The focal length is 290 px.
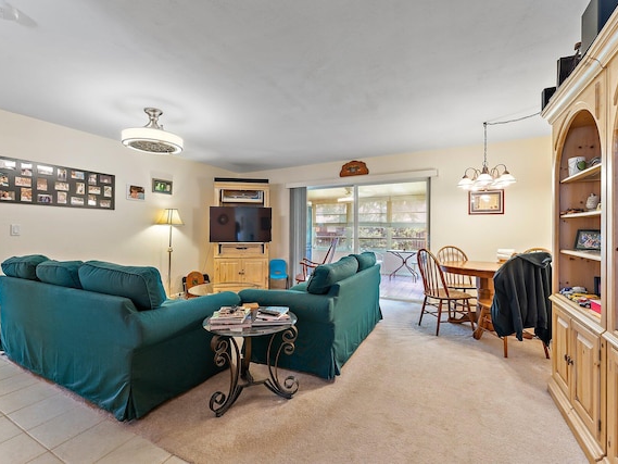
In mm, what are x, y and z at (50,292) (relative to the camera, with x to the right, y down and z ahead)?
(-1849, 434, 2054)

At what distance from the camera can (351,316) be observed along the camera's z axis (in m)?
2.56

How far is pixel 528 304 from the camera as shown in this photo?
8.17 ft

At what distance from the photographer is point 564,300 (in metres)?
1.83

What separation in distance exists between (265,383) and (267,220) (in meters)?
3.44

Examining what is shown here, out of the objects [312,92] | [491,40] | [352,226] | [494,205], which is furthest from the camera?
[352,226]

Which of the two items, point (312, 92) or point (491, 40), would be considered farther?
point (312, 92)

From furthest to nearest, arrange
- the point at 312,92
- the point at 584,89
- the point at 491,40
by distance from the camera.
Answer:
the point at 312,92 > the point at 491,40 > the point at 584,89

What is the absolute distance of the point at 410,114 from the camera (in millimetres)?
3070

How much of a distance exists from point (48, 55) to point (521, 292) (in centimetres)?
410

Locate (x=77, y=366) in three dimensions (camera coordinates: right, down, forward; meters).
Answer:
(-1.57, 0.91, 1.95)

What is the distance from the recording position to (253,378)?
84.4 inches

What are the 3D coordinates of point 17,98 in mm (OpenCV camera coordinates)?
(-2724, -1251, 2684)

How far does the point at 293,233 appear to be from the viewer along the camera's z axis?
5.56m

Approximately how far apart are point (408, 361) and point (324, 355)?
0.88 meters

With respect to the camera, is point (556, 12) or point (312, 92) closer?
point (556, 12)

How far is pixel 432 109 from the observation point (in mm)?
2927

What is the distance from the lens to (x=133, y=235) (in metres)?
4.14

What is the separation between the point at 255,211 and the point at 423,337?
3339 mm

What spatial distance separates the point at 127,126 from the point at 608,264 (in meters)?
4.28

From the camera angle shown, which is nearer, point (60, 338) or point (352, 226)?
point (60, 338)

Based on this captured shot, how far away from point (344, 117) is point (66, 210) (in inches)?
136

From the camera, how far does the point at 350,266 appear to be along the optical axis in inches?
101
